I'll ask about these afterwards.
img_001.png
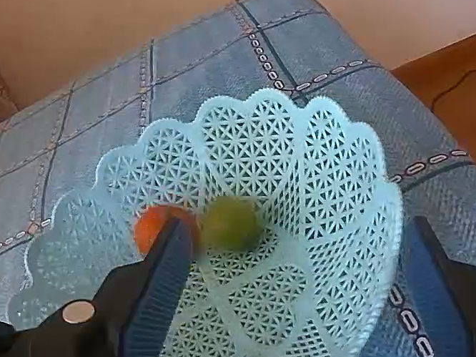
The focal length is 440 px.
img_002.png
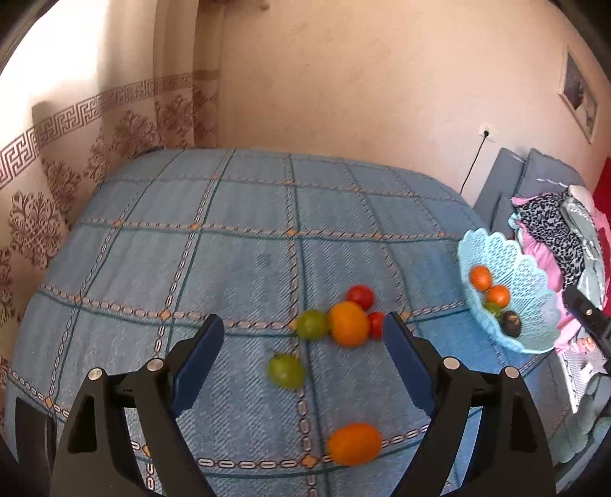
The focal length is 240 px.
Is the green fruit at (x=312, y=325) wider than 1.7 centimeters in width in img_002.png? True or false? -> true
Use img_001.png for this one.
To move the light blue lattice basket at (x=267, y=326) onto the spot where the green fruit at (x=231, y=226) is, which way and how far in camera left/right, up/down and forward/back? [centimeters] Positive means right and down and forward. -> [-2.2, -4.1, 4.2]
